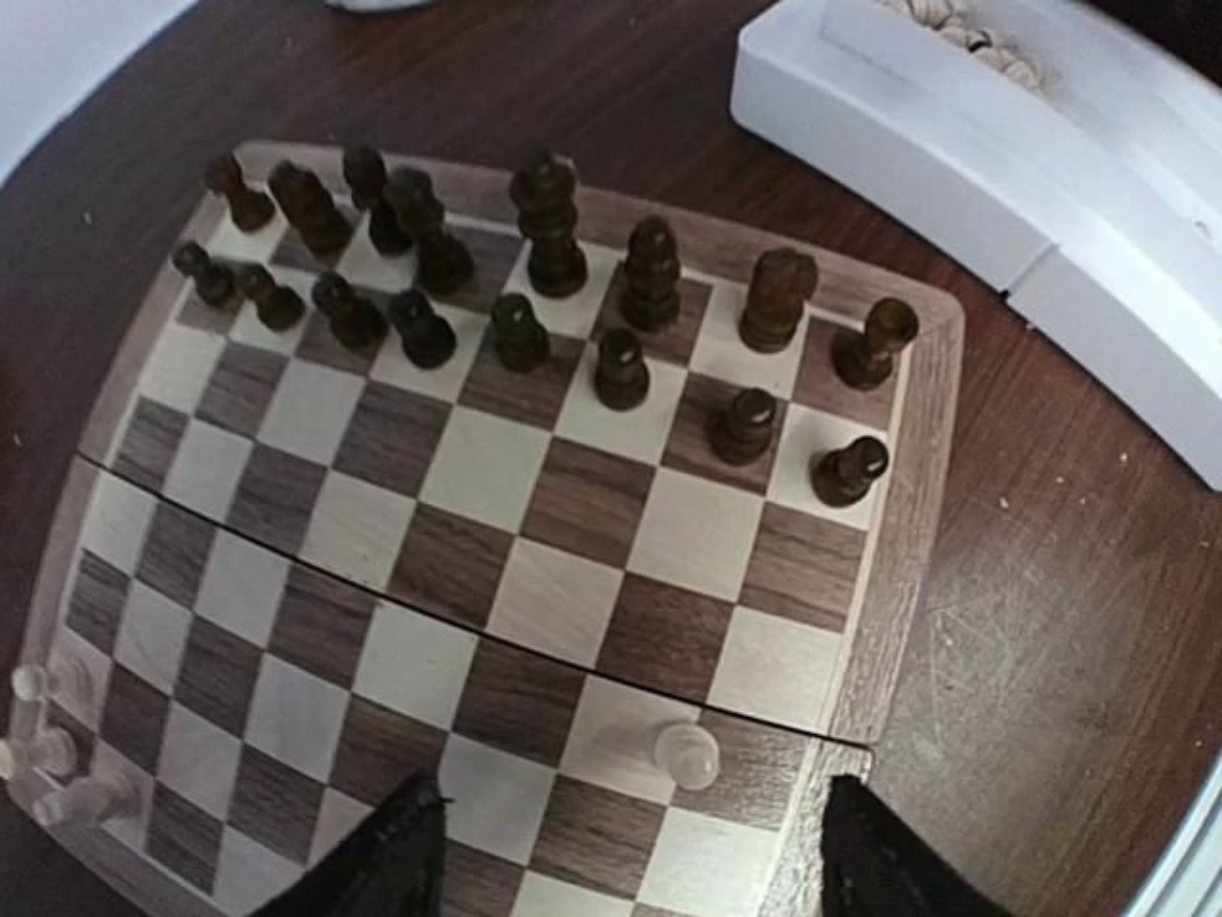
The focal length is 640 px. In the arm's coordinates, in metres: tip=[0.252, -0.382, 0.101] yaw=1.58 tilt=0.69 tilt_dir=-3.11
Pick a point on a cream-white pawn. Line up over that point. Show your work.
Cream-white pawn: pixel (684, 749)
Spot straight below the gripper: (641, 749)
Offset right in the image ~ 0.011 m
Offset up in the image ~ 0.001 m
Image right, in the arm's axes = (cos(yaw), sin(yaw)) = (cos(1.58), sin(1.58)) = (-0.009, 1.000)
Image up, in the arm's axes = (-sin(yaw), cos(yaw)) = (-1.000, -0.009)
Move = offset right * image right + offset up * image up = 0.011 * (-0.009, 1.000) + 0.001 * (-1.000, -0.009) = (-0.001, 0.011) m
Target = tip + move = (0.252, -0.382) + (-0.001, 0.011) = (0.251, -0.371) m
Length of the move = sqrt((-0.001)**2 + 0.011**2) = 0.011 m
Already lined up (within 0.02 m)? 0.011 < 0.02, so yes
